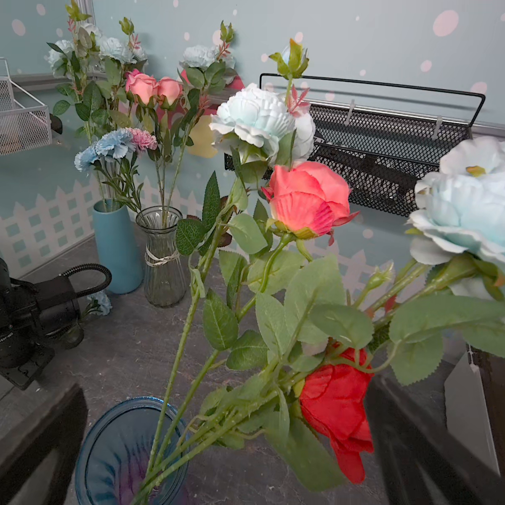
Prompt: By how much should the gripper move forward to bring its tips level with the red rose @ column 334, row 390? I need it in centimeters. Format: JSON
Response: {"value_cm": 5.8}

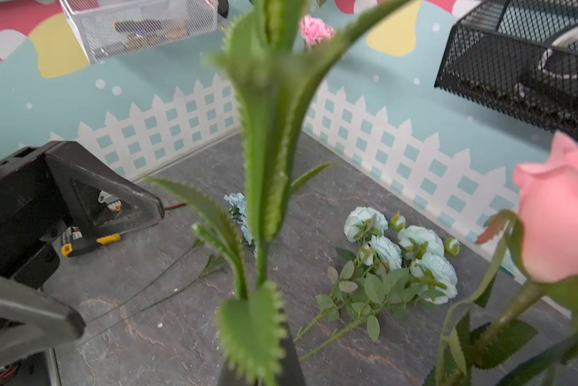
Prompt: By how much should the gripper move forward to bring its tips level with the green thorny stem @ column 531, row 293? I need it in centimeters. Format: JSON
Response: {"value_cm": 3.1}

